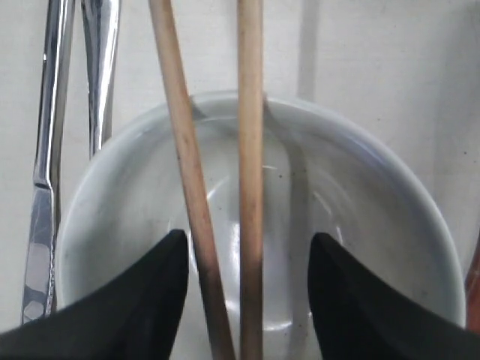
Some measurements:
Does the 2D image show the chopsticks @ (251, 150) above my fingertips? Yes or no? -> Yes.
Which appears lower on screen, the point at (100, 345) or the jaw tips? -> The point at (100, 345) is lower in the photo.
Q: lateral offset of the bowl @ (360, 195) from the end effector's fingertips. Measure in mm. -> About 44 millimetres to the right.
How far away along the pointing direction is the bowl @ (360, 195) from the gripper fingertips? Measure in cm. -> It's 2.5 centimetres.
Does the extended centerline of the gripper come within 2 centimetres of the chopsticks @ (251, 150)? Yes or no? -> no
